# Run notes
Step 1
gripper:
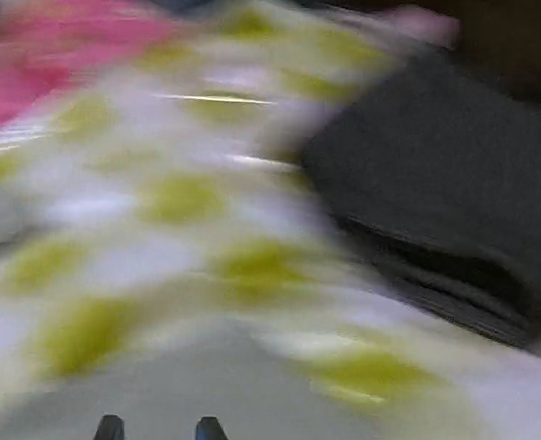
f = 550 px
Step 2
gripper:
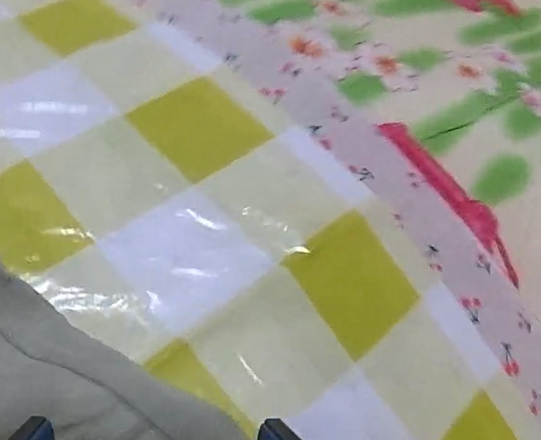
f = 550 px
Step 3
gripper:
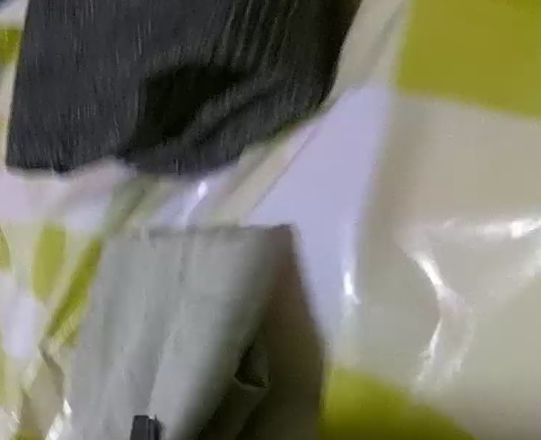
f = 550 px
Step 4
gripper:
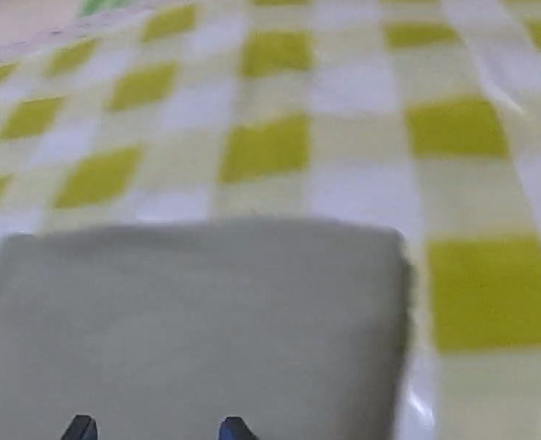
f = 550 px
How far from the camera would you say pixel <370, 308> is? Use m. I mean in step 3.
0.111

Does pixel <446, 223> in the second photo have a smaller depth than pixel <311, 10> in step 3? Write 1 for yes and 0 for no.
0

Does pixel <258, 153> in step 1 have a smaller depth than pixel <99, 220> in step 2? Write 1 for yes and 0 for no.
0

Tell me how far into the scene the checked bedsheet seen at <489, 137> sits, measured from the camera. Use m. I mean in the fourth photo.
0.276

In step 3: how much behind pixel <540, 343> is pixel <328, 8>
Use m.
0.085

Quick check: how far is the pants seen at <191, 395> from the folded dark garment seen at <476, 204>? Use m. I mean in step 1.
0.208

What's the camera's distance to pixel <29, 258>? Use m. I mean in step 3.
0.410

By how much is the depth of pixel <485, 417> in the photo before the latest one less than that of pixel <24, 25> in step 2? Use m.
0.197

